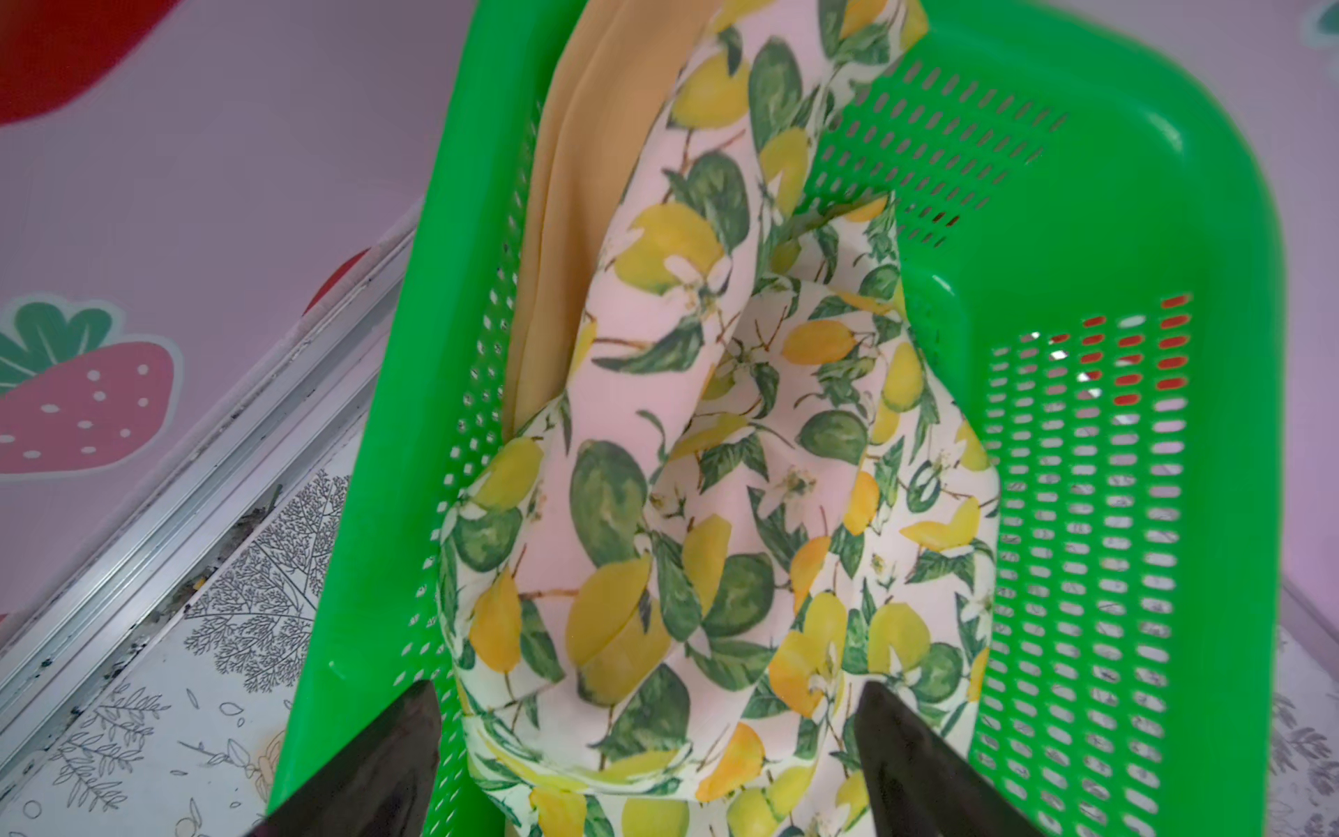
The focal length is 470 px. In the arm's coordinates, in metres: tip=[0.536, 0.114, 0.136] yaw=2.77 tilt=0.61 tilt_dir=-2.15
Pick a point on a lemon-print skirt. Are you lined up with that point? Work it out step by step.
Lemon-print skirt: at (689, 507)
Where the gripper would land if lowered vertically: (644, 700)
Gap right in the image ≈ 0.016 m
Gap up in the image ≈ 0.037 m
Image right, in the arm's axes = (cos(yaw), sin(yaw)) = (cos(2.77), sin(2.77)) = (-0.932, 0.363)
Image up, in the arm's axes = (-sin(yaw), cos(yaw)) = (-0.363, -0.932)
Move = gap right × image right + gap up × image up = 0.016 × (-0.932, 0.363) + 0.037 × (-0.363, -0.932) = (-0.028, -0.029) m
Target = tip + move = (0.536, 0.114) + (-0.028, -0.029) = (0.508, 0.085) m
Length of the move = √((-0.028)² + (-0.029)²) = 0.040 m
Lined up (within 0.02 m)? 0.040 ≥ 0.02, so no
